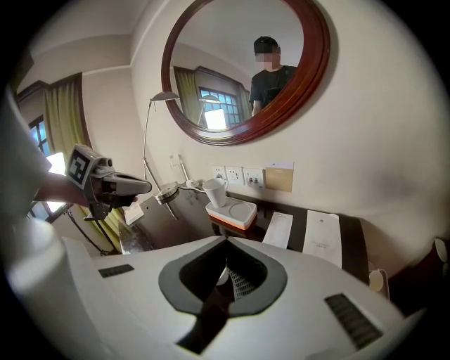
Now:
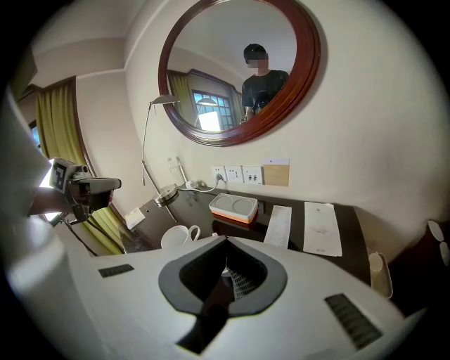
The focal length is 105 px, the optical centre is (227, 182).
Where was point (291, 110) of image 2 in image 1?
[297, 108]
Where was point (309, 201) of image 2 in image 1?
[312, 210]
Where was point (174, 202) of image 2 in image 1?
[174, 200]
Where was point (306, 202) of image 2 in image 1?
[309, 211]
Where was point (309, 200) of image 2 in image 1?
[313, 209]
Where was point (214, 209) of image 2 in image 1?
[211, 212]
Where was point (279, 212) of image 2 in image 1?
[279, 220]
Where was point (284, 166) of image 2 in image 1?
[287, 170]
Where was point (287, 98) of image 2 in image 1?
[293, 95]
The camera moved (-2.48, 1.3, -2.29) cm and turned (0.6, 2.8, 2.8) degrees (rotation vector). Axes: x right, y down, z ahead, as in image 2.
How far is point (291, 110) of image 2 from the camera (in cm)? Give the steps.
Match in image 1: (297, 108)
Lens distortion: too large to triangulate
Depth by eye ≈ 25.2 cm
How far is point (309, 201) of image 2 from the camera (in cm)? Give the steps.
Match in image 1: (312, 210)
Lens distortion: too large to triangulate
Depth by eye ≈ 37.2 cm
